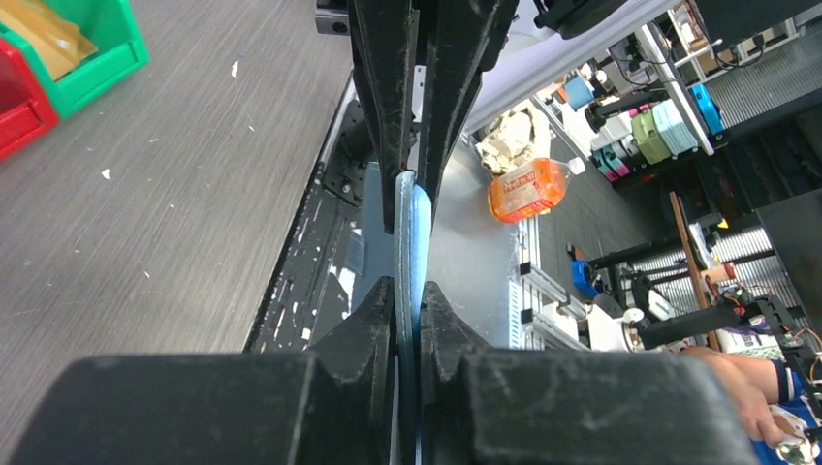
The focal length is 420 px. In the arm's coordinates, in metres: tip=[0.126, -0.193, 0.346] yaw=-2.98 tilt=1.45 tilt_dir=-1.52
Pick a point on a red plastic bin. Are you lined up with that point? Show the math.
Red plastic bin: pixel (29, 118)
Spot straight below the gripper: (146, 400)
Offset right in the image: about -0.156 m
Offset up in the image: about 0.195 m
Image right, in the arm's axes = (cos(yaw), sin(yaw)) = (cos(-2.98), sin(-2.98)) = (-0.987, -0.161)
Image up, in the arm's axes = (-sin(yaw), cos(yaw)) = (0.161, -0.987)
Move = offset right * image right + offset up * image up = -0.156 * (-0.987, -0.161) + 0.195 * (0.161, -0.987) = (0.185, -0.167) m
Goal = tip + move = (0.126, -0.193) + (0.185, -0.167) = (0.311, -0.360) m
Length of the move = sqrt(0.185^2 + (-0.167)^2) = 0.249 m
Lined up (within 0.02 m)? 0.249 >= 0.02, so no
